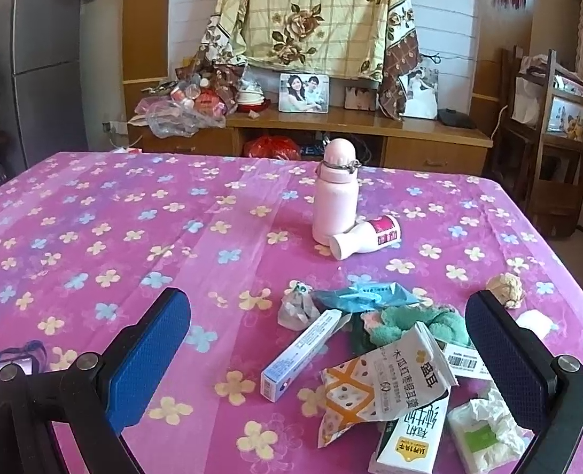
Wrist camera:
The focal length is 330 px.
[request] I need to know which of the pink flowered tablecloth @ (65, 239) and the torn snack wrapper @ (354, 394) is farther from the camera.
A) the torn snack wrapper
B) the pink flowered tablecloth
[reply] B)
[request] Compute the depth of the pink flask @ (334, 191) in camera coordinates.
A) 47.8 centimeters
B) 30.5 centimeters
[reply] A)
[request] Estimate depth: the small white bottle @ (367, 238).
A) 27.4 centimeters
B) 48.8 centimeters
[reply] B)
